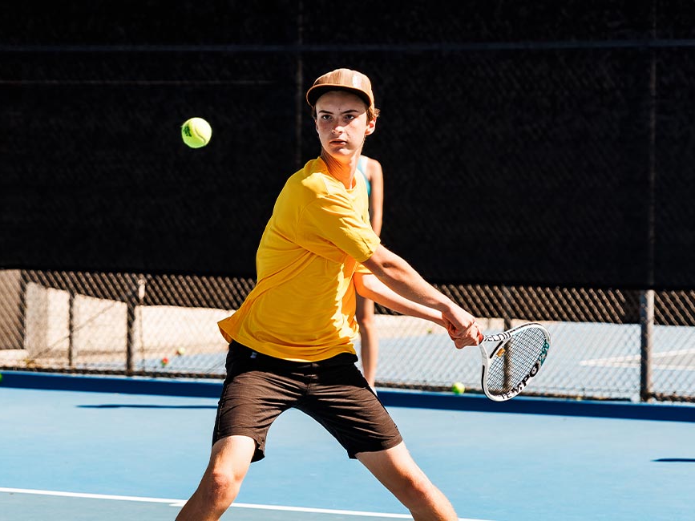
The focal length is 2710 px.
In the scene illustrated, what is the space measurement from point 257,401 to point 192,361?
16.4m

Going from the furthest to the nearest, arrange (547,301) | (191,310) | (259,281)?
(191,310)
(547,301)
(259,281)

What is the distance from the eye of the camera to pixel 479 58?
17.3 metres

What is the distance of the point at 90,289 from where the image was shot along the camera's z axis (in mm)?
23082

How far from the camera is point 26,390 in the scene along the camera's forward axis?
63.6ft

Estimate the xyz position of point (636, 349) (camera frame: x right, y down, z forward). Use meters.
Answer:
(3.08, 0.96, 28.97)

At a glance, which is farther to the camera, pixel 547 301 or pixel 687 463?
pixel 547 301

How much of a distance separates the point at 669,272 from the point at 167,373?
4357 mm

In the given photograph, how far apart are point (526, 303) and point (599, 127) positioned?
6.97m

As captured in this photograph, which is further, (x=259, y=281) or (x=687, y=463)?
(x=687, y=463)

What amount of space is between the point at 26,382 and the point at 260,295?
12.2 metres

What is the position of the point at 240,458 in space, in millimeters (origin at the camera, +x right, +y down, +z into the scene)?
(-291, 537, 7334)

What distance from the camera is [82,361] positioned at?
2291 cm

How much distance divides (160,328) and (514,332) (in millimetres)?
19363

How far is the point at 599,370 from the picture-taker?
24.7 metres

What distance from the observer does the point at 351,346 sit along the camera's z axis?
325 inches

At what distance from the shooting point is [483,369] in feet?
27.5

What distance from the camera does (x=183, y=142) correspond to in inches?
735

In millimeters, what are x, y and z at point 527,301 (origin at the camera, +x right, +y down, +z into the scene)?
(1596, 367, 24087)

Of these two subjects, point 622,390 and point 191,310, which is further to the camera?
point 191,310

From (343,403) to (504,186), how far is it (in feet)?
31.5

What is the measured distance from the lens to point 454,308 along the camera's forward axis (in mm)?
7455

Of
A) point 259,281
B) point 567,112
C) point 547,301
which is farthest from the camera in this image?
point 547,301
